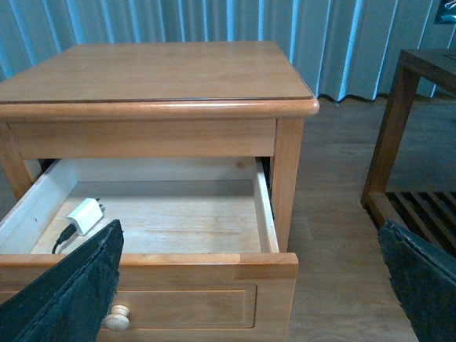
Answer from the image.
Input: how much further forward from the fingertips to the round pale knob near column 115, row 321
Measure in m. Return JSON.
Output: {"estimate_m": 0.109}
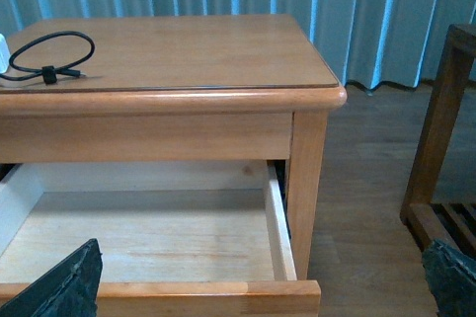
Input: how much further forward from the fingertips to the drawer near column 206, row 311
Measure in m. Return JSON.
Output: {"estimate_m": 0.127}
